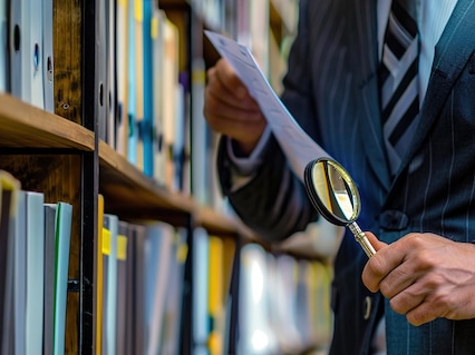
From the viewpoint of this photo, the magnifying glass is 1.47 m away.
From where the picture was taken, the yellow folder seen at (98, 321) is about 1.62 m away.
The photo places the file folder seen at (59, 321) at a depth of 1.46 m.
